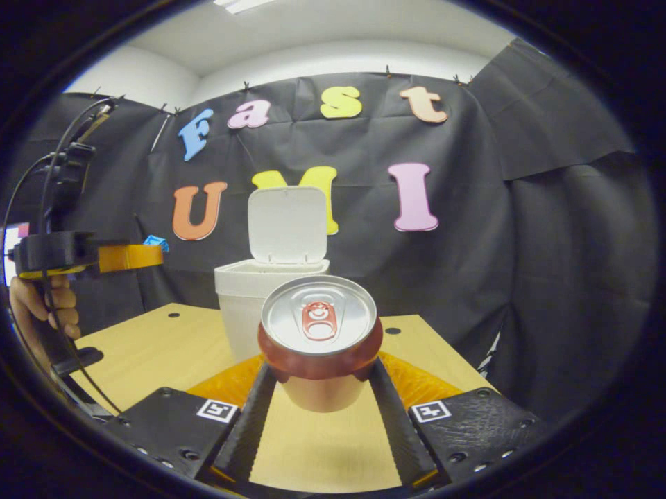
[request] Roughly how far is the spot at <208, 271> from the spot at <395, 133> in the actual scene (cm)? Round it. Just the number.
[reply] 104
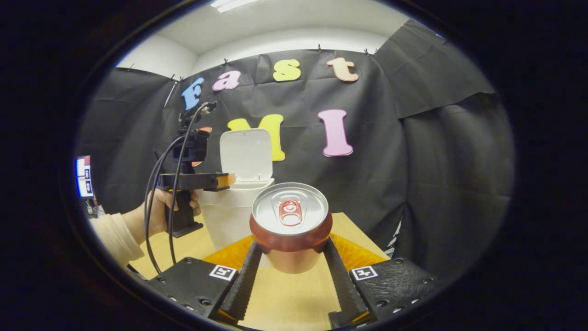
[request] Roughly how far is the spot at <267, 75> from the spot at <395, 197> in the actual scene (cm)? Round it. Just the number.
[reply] 122
